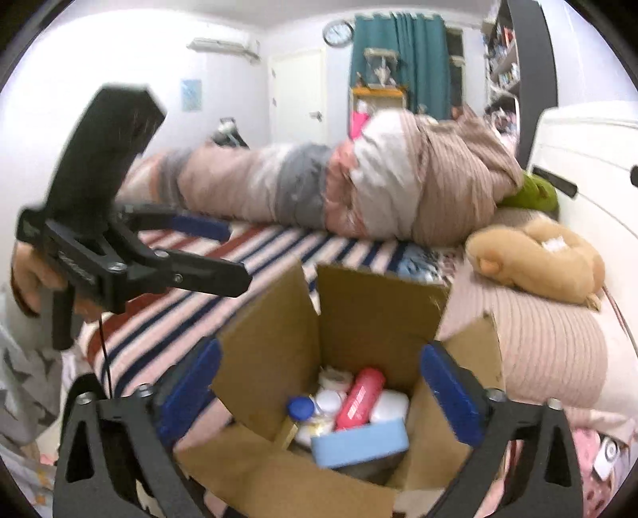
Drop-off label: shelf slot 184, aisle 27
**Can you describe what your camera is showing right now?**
A bedroom with a bundled-up duvet and a tan plush toy on a bed, and in front of them an open carton holding several small containers, with black and blue gripper parts in view.

**Roughly how far is pixel (371, 108) from the open cardboard box at (359, 315) in the actual scene, in cm? Number only.**
281.1

**Does pixel (507, 240) or the pink bottle at (359, 399) sit farther from the camera?**
pixel (507, 240)

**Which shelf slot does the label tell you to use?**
The label says to use shelf slot 184.

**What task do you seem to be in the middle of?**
Packing or unpacking a box

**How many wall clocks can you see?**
One

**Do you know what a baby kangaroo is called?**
A joey

